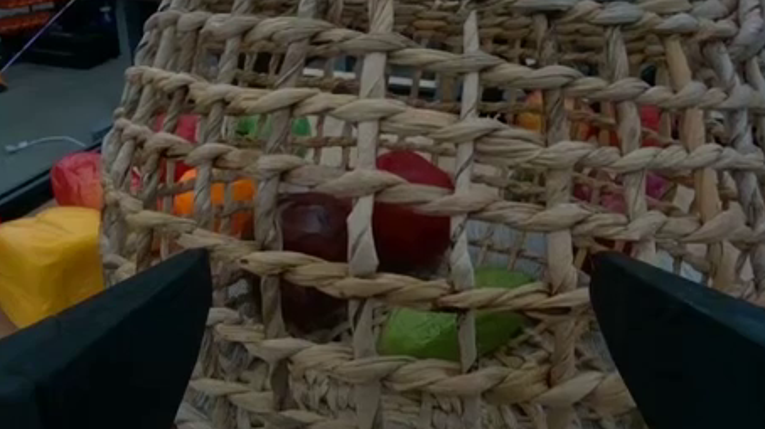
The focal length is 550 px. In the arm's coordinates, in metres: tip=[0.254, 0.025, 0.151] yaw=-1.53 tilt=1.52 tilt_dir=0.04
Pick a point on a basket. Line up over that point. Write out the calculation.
Basket: at (536, 9)
Going straight down, the gripper lands: below the picture
Offset right in the picture ≈ 0.031 m
Offset up in the picture ≈ 0.053 m
Picture right, in the arm's axes = (cos(yaw), sin(yaw)) = (cos(-1.53), sin(-1.53)) = (0.041, -0.999)
Picture up, in the arm's axes = (-sin(yaw), cos(yaw)) = (0.999, 0.041)
Move = offset right · picture right + offset up · picture up = 0.031 · (0.041, -0.999) + 0.053 · (0.999, 0.041) = (0.054, -0.029) m
Goal = tip + move = (0.254, 0.025) + (0.054, -0.029) = (0.308, -0.004) m
Length of the move = √(0.054² + (-0.029)²) = 0.061 m
Lined up to begin with (within 0.02 m)? 0.061 ≥ 0.02, so no
